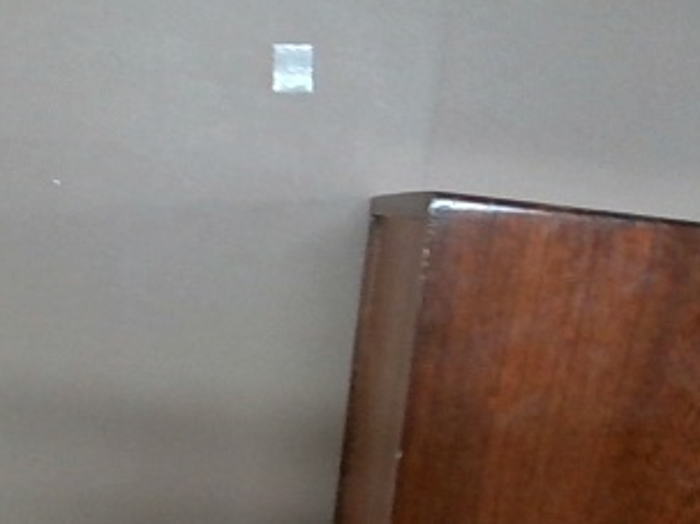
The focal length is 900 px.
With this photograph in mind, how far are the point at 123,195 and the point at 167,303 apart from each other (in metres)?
0.075

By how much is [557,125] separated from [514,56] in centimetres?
5.3

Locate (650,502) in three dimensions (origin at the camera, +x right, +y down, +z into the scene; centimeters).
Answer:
(13.1, 10.6, 39.7)

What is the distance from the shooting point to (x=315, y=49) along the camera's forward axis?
57.9 cm

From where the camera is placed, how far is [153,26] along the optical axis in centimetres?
56.7

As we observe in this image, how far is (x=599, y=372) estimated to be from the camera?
0.391 m

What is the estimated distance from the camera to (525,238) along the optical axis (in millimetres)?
384

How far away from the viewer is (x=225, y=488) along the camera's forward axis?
0.588m

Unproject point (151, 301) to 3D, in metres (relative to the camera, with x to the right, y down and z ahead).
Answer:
(-0.130, 0.026, 0.576)

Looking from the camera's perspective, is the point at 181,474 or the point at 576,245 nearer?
the point at 576,245

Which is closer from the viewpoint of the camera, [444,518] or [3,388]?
[444,518]

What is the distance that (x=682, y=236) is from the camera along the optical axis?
39.3 cm

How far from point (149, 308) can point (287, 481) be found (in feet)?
0.487

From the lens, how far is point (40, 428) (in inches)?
22.54

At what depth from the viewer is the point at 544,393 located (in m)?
0.389

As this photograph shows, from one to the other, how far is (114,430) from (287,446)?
0.116m

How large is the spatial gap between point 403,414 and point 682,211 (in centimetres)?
31.6

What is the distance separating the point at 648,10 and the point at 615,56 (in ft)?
0.115

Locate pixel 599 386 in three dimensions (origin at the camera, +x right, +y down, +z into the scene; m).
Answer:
(0.106, 0.054, 0.392)

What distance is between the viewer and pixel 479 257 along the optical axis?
382mm

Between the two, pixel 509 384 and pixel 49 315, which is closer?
pixel 509 384
